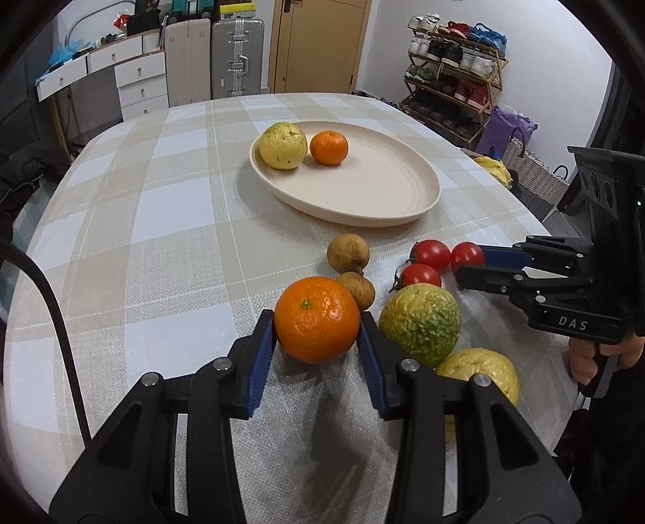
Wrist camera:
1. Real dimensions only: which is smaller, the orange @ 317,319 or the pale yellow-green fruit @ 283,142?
The orange
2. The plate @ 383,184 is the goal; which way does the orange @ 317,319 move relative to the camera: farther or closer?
Farther
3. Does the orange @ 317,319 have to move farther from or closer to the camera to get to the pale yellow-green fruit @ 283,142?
Farther
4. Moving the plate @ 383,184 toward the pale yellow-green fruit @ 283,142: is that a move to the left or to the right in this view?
Left
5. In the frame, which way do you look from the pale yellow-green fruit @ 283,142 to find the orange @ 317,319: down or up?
Down
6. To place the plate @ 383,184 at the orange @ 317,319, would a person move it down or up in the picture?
Down
